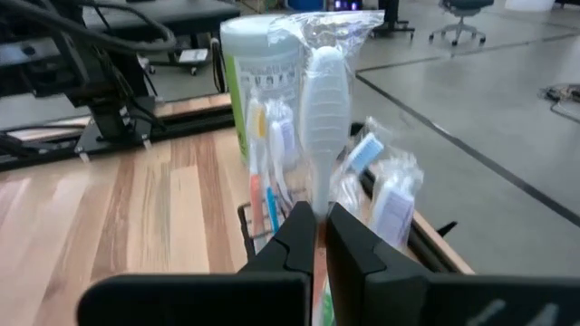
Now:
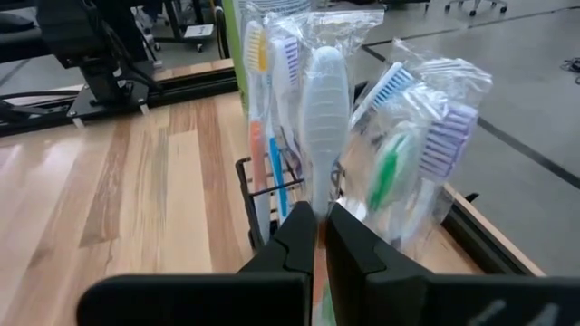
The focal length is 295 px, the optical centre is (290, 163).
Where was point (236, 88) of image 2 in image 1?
[234, 125]
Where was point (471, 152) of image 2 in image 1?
[456, 176]
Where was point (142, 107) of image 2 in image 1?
[145, 142]
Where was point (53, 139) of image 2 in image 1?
[59, 173]
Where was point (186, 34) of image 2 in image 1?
[180, 59]
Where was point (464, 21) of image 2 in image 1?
[447, 50]
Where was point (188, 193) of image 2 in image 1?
[190, 227]
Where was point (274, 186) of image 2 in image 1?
[270, 229]
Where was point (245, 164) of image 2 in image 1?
[245, 208]
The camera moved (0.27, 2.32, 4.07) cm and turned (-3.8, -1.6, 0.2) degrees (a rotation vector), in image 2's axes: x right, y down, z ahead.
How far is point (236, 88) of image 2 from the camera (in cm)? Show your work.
Match in image 1: (234, 125)
Lens distortion: small
Corrected for the turn = (234, 125) rotated by (3.8, 1.6, -0.2) degrees = (242, 105)
Parallax in y = 105 - 88 = 17 px
Pixels from centre = 105 - 163 = -58 px
Depth = (focal length · move down - pixels from centre · move ahead) / parallax = (295 · 2.32 - (-58) · 4.07) / 17 = (684.4 - (-236.06)) / 17 = 920.46 / 17 = 54.1 cm
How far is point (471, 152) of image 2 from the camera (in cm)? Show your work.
Match in image 1: (456, 176)
Lens distortion: small
Corrected for the turn = (456, 176) rotated by (3.8, 1.6, -0.2) degrees = (467, 156)
Parallax in x = 467 - 471 = -4 px, too small to triangulate
Estimated depth ≈ 167.2 cm
